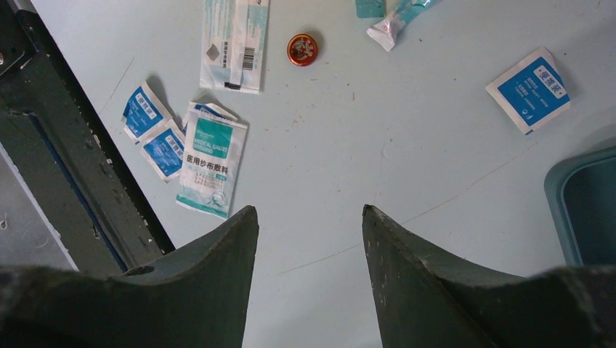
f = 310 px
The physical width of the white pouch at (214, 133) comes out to 57 millimetres.
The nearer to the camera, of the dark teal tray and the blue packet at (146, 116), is the dark teal tray.
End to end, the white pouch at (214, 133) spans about 99 millimetres.
